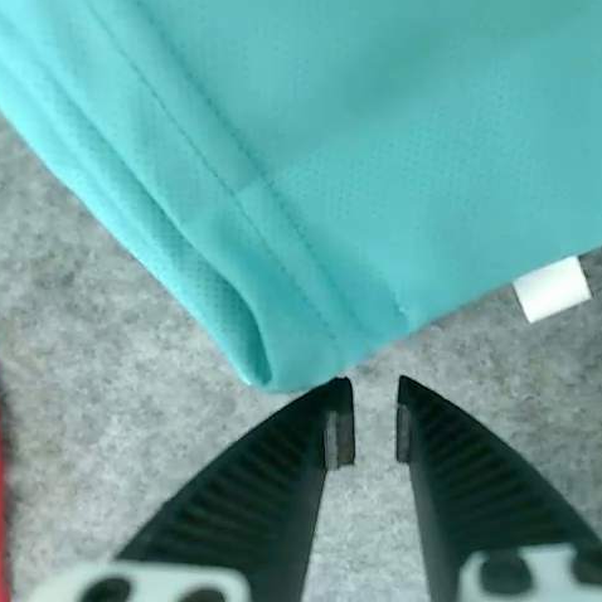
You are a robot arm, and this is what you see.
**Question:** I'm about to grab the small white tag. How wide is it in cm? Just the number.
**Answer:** 1.5

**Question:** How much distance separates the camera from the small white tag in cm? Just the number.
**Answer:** 12.6

